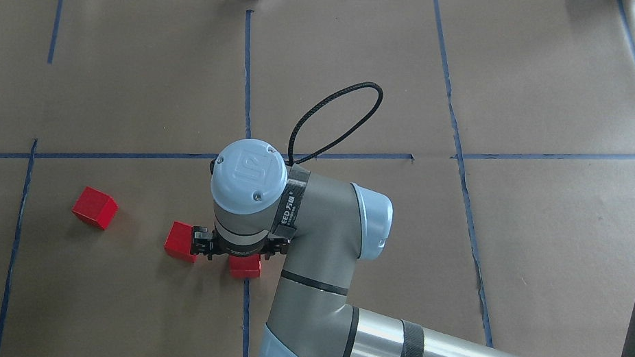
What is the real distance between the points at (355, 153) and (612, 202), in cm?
46.7
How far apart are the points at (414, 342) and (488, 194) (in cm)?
49.3
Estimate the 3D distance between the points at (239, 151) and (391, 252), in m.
0.449
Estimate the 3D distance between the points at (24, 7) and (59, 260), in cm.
57.8
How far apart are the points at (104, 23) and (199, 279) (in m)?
0.590
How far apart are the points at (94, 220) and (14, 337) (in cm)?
22.7
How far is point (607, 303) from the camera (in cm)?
80.3
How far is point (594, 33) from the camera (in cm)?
99.7
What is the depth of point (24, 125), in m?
0.917
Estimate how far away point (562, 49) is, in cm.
98.6
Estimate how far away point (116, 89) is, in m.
0.944
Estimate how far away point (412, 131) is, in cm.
92.4
